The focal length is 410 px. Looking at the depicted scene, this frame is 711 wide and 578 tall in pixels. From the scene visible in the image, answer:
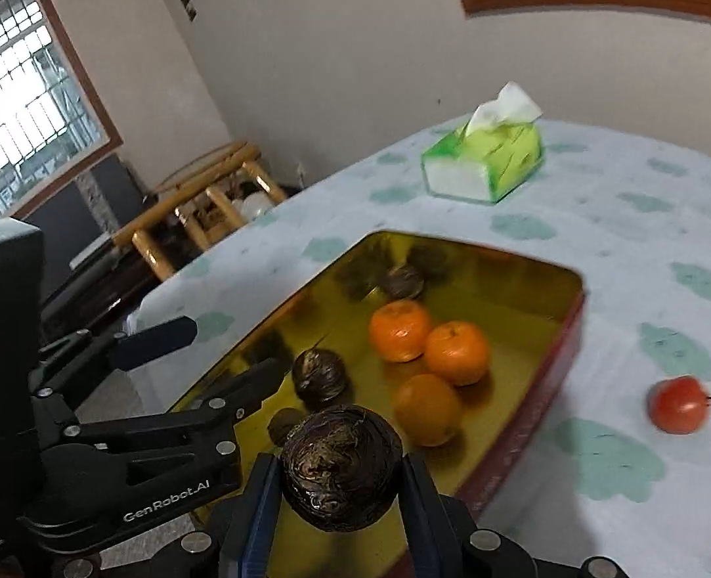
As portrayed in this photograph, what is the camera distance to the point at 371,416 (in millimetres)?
112

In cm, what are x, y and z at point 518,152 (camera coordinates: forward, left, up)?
(40.9, -18.0, 15.9)

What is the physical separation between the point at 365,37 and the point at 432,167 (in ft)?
3.137

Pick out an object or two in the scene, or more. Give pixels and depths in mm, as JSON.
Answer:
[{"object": "red fruit", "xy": [679, 404], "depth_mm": 151}, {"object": "dark fruit", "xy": [341, 470], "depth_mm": 99}]

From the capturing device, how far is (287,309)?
11.05 inches

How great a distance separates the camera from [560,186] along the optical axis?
0.404 meters

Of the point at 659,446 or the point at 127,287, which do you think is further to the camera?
the point at 127,287

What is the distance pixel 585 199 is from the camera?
37.0cm

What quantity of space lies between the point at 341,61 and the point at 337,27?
139 mm

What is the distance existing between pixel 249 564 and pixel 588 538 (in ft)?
0.529

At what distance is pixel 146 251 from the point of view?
0.779 meters

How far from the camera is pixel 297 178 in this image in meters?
2.208

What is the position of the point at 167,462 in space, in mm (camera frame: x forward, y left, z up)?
(120, 66, -58)

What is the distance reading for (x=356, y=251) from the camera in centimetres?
31.5

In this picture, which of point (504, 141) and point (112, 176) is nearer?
point (504, 141)

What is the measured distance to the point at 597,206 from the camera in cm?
35.3

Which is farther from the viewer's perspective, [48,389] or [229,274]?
[229,274]

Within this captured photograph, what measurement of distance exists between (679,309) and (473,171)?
246mm
